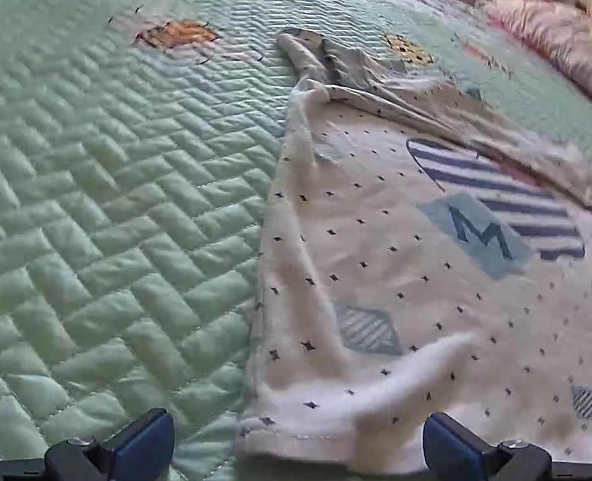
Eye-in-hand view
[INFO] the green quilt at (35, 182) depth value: 8 inches
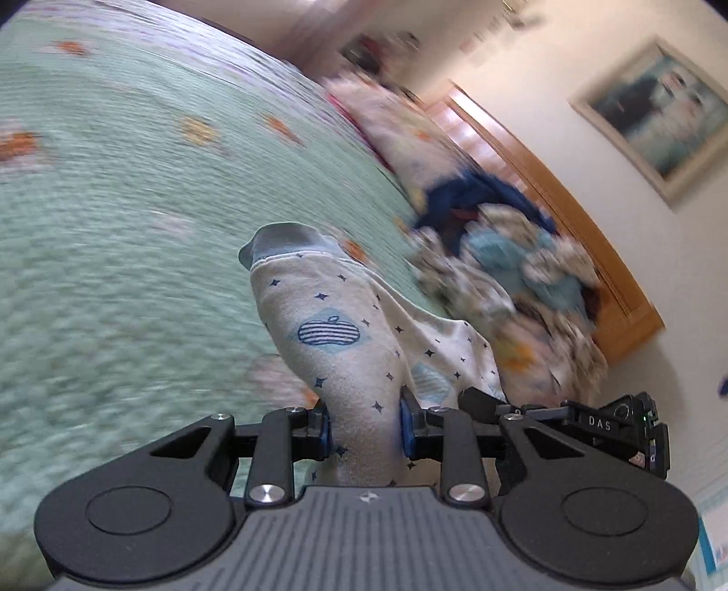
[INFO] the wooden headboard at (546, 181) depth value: 52 inches
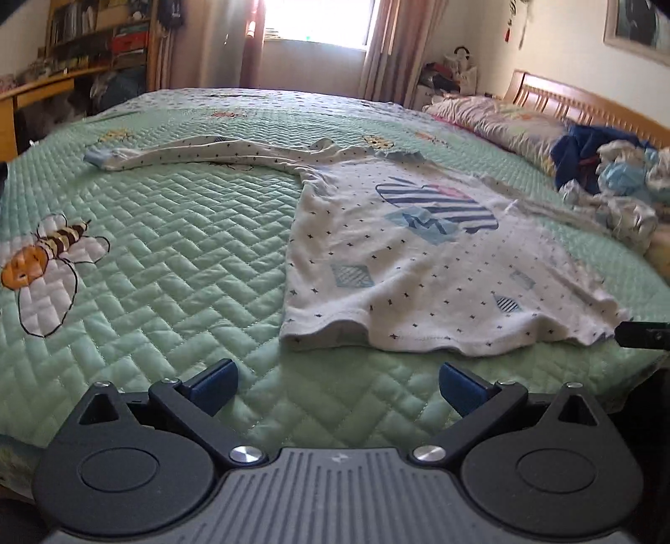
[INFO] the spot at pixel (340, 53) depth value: 79 inches
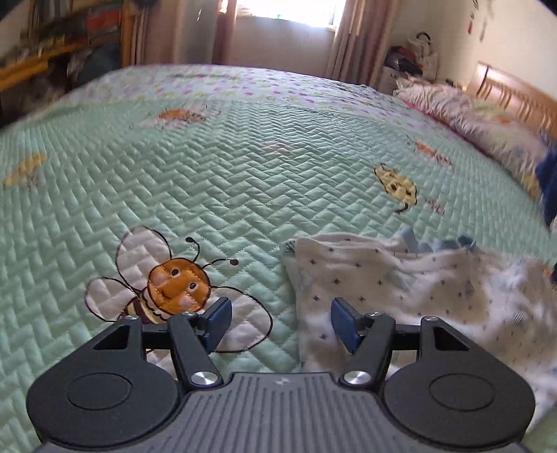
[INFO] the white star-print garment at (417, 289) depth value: 8 inches
